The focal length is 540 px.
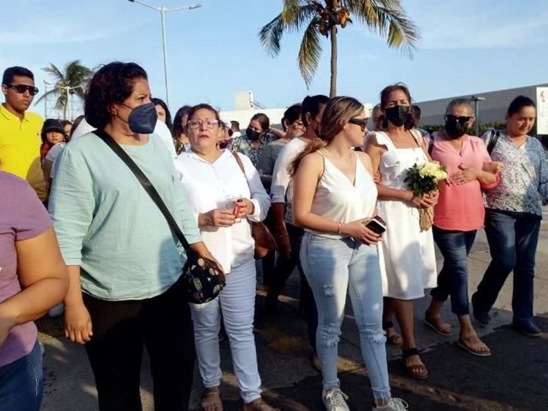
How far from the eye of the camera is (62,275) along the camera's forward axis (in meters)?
1.91

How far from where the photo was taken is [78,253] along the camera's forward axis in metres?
2.46

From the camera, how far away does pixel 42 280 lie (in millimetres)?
1839

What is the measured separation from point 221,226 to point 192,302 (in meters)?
0.69

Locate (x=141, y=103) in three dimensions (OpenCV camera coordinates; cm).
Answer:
(-63, -49, 262)

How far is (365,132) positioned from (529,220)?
1956 mm

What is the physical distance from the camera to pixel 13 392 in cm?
182

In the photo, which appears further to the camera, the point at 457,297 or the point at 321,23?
the point at 321,23

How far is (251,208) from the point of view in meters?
3.49

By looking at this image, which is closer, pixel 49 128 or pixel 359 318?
pixel 359 318

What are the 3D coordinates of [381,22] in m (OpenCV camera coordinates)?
(3.47, -5.92, 17.54)

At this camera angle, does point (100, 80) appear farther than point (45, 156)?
No

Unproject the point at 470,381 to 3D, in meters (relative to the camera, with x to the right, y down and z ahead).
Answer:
(1.42, 1.28, 3.90)

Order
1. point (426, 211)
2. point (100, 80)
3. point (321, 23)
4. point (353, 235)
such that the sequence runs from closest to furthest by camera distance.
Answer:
point (100, 80)
point (353, 235)
point (426, 211)
point (321, 23)

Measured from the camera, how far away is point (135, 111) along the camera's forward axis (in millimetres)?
2590

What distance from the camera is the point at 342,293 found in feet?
11.2

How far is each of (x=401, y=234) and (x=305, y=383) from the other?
1307 mm

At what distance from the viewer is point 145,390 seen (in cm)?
396

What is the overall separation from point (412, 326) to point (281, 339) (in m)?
1.26

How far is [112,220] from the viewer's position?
251 centimetres

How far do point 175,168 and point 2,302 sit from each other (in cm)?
160

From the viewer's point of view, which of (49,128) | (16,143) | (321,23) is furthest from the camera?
(321,23)

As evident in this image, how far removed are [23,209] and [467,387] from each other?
325 cm
